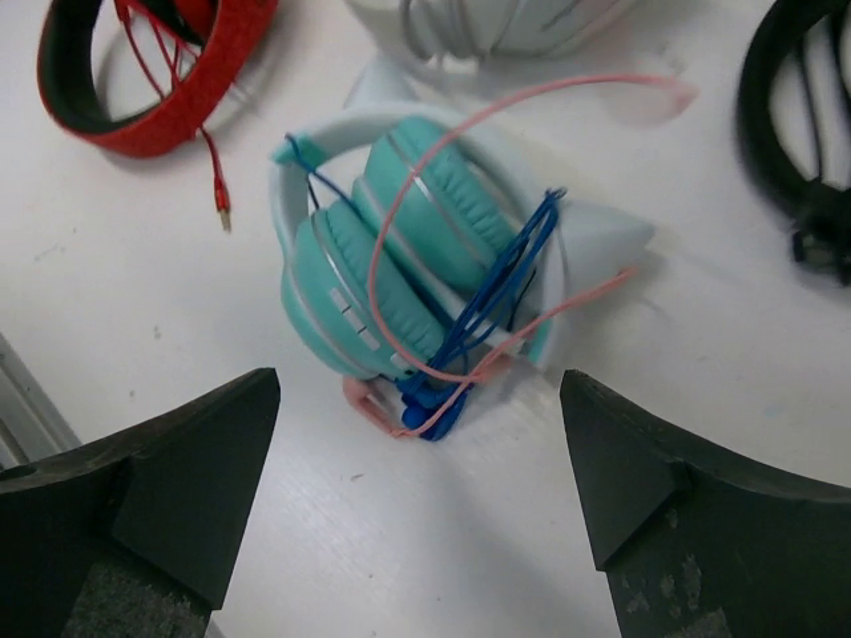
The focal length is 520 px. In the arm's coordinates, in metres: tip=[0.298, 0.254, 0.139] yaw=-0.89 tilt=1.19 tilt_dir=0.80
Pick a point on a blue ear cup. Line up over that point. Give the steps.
Blue ear cup: at (450, 219)
Going straight down, the gripper lands at: (494, 423)
Gap right in the image ≈ -0.003 m
Gap up in the image ≈ 0.074 m
Image right, in the arm's axes = (cos(yaw), sin(yaw)) = (cos(-0.89), sin(-0.89)) = (0.629, -0.777)
Image up, in the arm's axes = (-sin(yaw), cos(yaw)) = (0.777, 0.629)
Move = gap right × image right + gap up × image up = -0.003 × (0.629, -0.777) + 0.074 × (0.777, 0.629) = (0.056, 0.049) m
Target = tip + move = (0.298, 0.254) + (0.056, 0.049) = (0.354, 0.303) m
Distance to move = √(0.056² + 0.049²) = 0.074 m
Lined up already (within 0.02 m)? 0.074 ≥ 0.02, so no
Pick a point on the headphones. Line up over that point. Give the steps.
Headphones: at (229, 29)
Going straight down, the gripper lands at: (494, 423)
Gap right in the image ≈ -0.147 m
Gap up in the image ≈ 0.235 m
Image right, in the arm's axes = (cos(yaw), sin(yaw)) = (cos(-0.89), sin(-0.89)) = (0.629, -0.777)
Image up, in the arm's axes = (-sin(yaw), cos(yaw)) = (0.777, 0.629)
Move = gap right × image right + gap up × image up = -0.147 × (0.629, -0.777) + 0.235 × (0.777, 0.629) = (0.090, 0.262) m
Target = tip + move = (0.298, 0.254) + (0.090, 0.262) = (0.388, 0.516) m
Distance to move = √(0.090² + 0.262²) = 0.277 m
Lined up already (within 0.02 m)? 0.277 ≥ 0.02, so no
